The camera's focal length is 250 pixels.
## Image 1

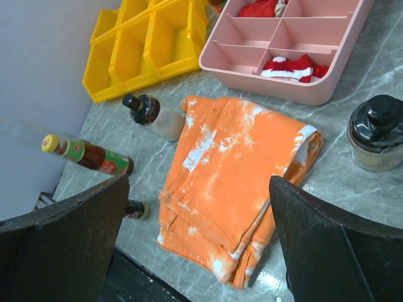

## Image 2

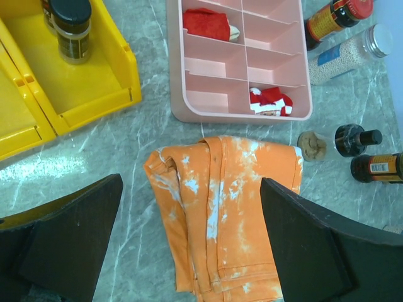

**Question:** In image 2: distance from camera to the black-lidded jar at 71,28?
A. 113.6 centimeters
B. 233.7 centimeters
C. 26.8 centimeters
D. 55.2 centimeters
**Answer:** C

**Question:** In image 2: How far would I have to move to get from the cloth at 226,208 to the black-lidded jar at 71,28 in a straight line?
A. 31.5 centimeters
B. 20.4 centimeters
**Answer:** A

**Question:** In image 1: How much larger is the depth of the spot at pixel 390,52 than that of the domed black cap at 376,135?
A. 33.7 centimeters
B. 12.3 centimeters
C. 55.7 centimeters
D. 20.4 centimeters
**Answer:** B

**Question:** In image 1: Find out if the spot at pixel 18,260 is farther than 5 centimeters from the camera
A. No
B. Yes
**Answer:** B

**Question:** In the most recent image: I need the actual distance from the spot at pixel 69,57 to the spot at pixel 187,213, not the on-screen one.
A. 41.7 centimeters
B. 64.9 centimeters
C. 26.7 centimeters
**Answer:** C

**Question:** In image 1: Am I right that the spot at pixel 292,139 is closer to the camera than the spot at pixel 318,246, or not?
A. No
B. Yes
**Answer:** A

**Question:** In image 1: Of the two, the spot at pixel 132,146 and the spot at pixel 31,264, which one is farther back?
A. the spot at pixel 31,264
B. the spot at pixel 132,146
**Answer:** B

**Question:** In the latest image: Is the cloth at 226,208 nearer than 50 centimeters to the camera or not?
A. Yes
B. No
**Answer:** A

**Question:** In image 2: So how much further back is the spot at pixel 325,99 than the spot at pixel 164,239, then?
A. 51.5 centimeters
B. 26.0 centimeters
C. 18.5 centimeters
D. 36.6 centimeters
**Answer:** C

